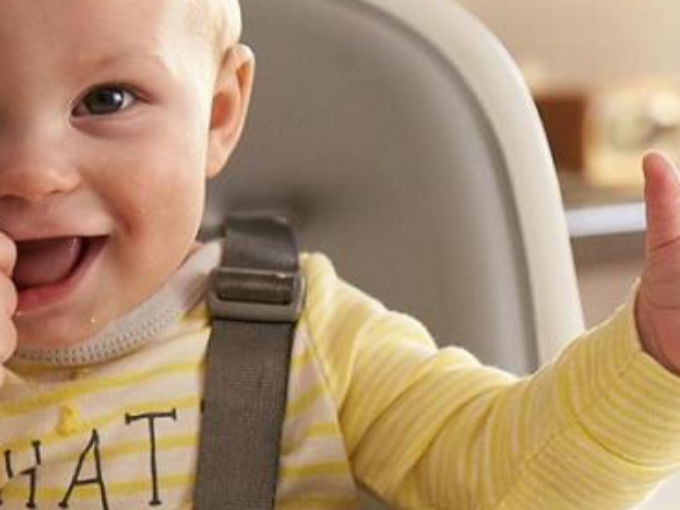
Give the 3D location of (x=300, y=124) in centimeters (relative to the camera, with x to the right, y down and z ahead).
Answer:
(-2, -8, 135)

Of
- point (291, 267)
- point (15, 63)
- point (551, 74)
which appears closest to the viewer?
point (15, 63)

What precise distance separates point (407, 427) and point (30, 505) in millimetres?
185

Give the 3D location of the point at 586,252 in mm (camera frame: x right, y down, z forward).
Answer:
(286, -3, 2728)

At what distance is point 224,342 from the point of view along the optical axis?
1142mm

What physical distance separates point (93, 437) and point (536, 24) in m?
2.76

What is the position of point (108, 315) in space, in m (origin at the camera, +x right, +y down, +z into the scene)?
(-0.11, 0.03, 1.06)

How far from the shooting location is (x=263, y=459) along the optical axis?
112 centimetres

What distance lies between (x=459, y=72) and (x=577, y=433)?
1.40 ft

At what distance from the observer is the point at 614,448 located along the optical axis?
0.96 metres

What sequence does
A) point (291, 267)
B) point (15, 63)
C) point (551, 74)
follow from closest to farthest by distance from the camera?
point (15, 63) → point (291, 267) → point (551, 74)

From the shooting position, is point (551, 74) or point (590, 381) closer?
point (590, 381)

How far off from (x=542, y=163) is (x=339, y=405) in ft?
0.80

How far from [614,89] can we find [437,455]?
2.65 metres

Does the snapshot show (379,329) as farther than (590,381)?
Yes

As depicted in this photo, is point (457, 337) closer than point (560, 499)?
No

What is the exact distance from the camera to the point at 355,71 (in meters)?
1.36

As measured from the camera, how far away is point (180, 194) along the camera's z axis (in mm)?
1032

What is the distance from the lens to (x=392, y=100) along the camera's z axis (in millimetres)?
1347

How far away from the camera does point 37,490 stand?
3.67 ft

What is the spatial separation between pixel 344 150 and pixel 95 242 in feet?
1.12

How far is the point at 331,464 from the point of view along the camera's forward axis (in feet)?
3.75

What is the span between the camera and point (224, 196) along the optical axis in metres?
1.34
